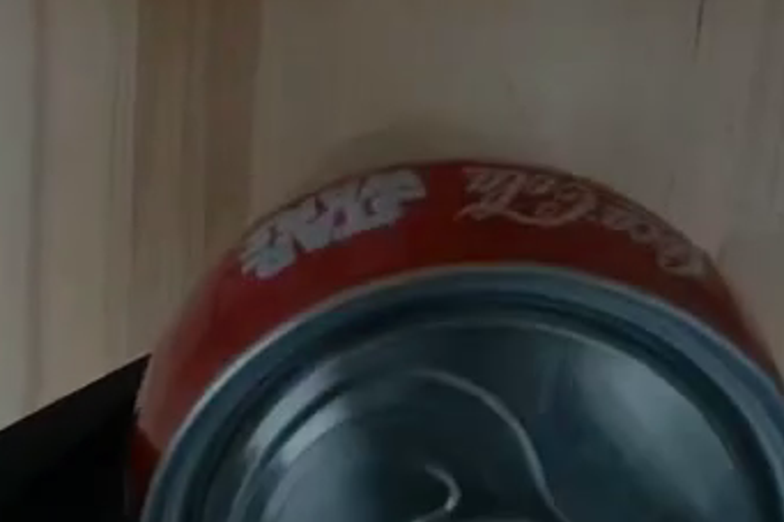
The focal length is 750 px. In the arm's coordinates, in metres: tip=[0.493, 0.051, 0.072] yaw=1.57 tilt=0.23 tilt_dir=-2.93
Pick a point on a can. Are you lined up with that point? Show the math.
Can: pixel (481, 472)
Where the gripper would land: (425, 394)
Error right in the image ≈ 0.005 m
Error up in the image ≈ 0.001 m
Image right, in the arm's axes = (cos(yaw), sin(yaw)) = (cos(1.57), sin(1.57)) = (0.001, 1.000)
Image up, in the arm's axes = (-sin(yaw), cos(yaw)) = (-1.000, 0.001)
Move = error right · image right + error up · image up = 0.005 · (0.001, 1.000) + 0.001 · (-1.000, 0.001) = (-0.001, 0.005) m
Target = tip + move = (0.493, 0.051) + (-0.001, 0.005) = (0.492, 0.056) m
Length of the move = √((-0.001)² + 0.005²) = 0.005 m
Lined up (within 0.02 m)? 0.005 < 0.02, so yes
